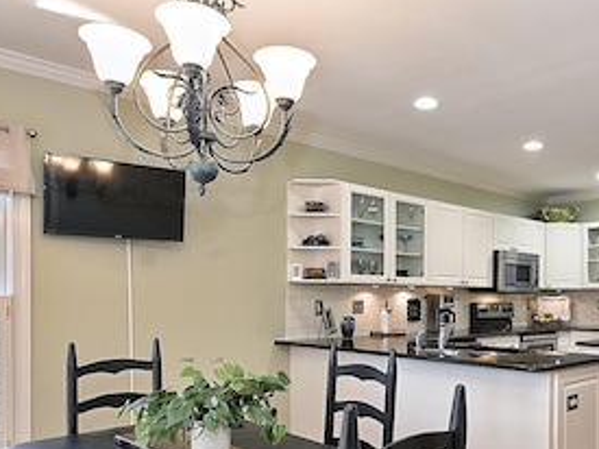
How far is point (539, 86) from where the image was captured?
133 inches

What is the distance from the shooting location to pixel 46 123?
3537 mm

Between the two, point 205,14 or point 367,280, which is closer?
point 205,14

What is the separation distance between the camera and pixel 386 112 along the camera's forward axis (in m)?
4.04

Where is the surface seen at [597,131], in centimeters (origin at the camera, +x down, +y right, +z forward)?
(-69, 226, 418)

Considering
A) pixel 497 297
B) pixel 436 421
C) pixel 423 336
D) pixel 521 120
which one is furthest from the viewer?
pixel 497 297

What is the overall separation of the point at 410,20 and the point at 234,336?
2.35m

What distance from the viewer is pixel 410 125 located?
4313 mm

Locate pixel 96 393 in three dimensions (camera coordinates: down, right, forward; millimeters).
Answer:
(983, -1121, 3436)

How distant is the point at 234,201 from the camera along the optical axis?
13.6 ft

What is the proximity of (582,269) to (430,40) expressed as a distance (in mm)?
4294

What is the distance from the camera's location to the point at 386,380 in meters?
2.21

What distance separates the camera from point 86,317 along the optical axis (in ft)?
11.5

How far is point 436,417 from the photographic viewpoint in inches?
124

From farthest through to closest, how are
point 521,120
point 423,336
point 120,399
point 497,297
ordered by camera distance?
point 497,297, point 423,336, point 521,120, point 120,399

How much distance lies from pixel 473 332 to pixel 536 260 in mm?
1207

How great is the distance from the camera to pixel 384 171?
5.21 m

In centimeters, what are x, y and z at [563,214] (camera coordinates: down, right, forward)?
(-11, 303, 630)

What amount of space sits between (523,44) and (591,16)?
383 millimetres

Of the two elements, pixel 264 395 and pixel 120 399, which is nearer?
pixel 264 395

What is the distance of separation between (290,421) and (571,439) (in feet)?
6.77

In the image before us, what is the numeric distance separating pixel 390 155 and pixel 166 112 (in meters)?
3.05

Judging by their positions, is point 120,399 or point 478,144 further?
point 478,144
